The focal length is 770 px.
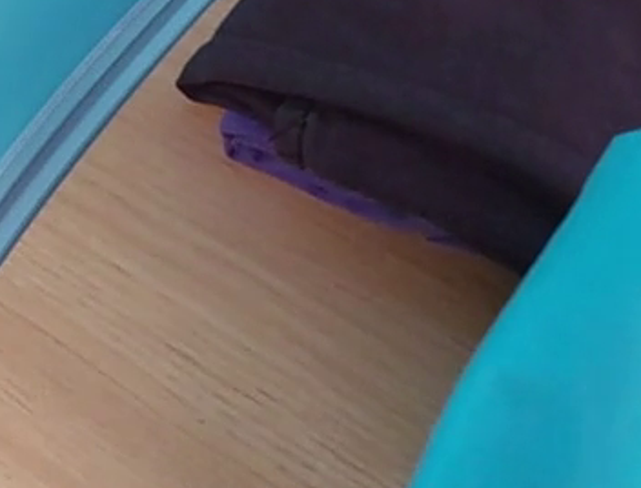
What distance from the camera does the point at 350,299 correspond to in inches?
11.89

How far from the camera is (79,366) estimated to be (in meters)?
0.29

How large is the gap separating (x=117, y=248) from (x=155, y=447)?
0.08 metres

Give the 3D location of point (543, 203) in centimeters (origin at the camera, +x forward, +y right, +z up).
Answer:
(26.4, 7.8, 1.6)

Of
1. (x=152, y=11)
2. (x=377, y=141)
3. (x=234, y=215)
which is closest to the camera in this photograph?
(x=377, y=141)

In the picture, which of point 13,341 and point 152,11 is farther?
point 152,11

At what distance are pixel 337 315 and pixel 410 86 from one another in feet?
0.30

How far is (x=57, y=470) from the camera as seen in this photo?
0.27 m

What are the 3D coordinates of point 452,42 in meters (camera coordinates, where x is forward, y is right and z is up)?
(0.296, 0.051, 0.081)

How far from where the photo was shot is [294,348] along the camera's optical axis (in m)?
0.29

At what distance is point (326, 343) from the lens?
0.29 meters

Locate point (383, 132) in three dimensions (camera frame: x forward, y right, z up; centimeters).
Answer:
(27.5, 2.2, 4.1)

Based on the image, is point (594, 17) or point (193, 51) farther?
point (193, 51)

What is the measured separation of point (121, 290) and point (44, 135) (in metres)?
0.13

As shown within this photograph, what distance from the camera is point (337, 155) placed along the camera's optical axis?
0.28 meters

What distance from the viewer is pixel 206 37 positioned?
350 mm

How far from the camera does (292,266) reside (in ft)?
1.01

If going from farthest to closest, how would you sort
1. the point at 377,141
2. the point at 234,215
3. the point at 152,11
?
the point at 152,11
the point at 234,215
the point at 377,141

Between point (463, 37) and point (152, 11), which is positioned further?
point (152, 11)

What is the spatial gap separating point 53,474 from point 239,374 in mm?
83

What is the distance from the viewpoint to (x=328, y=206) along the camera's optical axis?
1.040ft

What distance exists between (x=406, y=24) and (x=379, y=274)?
103 millimetres
